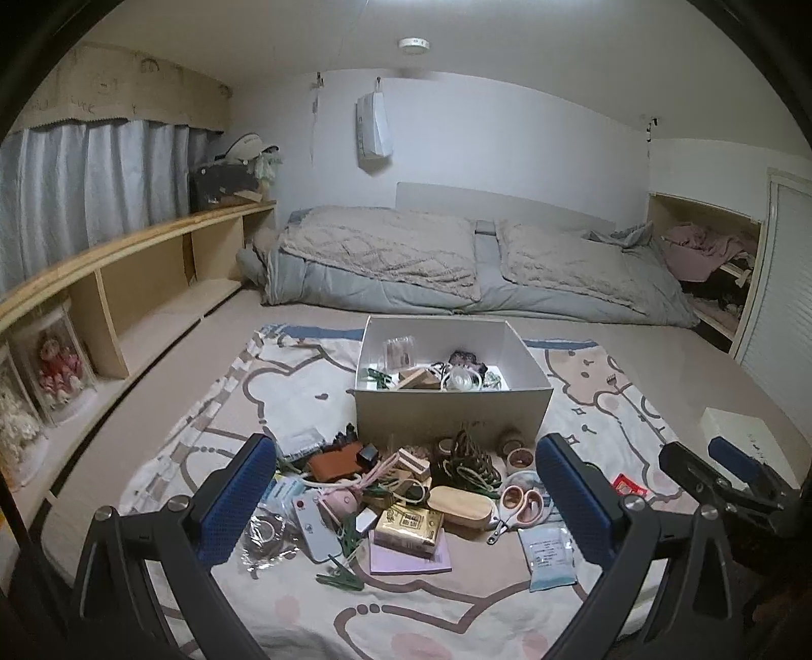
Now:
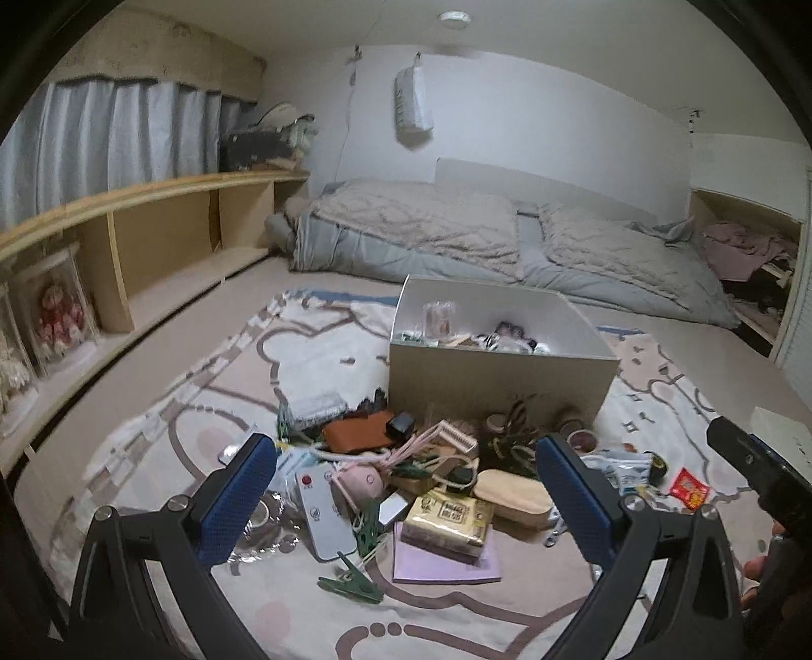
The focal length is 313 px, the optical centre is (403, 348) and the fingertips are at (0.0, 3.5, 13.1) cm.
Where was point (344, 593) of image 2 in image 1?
[335, 584]
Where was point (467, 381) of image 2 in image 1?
[421, 414]
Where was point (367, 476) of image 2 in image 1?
[344, 497]
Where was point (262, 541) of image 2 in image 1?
[272, 552]
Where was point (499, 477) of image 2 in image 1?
[447, 492]
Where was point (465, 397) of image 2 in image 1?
[420, 427]
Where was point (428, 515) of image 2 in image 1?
[392, 523]
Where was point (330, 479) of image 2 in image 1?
[317, 502]
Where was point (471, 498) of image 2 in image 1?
[425, 509]
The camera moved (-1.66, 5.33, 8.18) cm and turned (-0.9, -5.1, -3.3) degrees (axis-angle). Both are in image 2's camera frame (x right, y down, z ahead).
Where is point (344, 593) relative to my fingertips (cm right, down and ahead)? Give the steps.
Match in image 1: (335, 584)
Lens distortion: too large to triangulate
Depth ≈ 18.5 cm
Right of the camera ≈ -4.6 cm
Down from the camera ≈ 19.1 cm
Offset = (right, down, depth) - fingertips = (-4.6, 19.1, 18.5) - (0.0, 3.5, 13.1) = (-4.6, 15.6, 5.4) cm
Between the fingers? no
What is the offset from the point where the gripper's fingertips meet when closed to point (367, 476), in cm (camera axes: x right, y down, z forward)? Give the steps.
Match in image 1: (344, 497)
Lens distortion: too large to triangulate
Depth ≈ 25.1 cm
Right of the camera ≈ -3.1 cm
Down from the camera ≈ 11.0 cm
Offset = (right, down, depth) - fingertips = (-3.1, 11.0, 25.1) - (0.0, 3.5, 13.1) = (-3.1, 7.5, 12.0) cm
Between the fingers? no
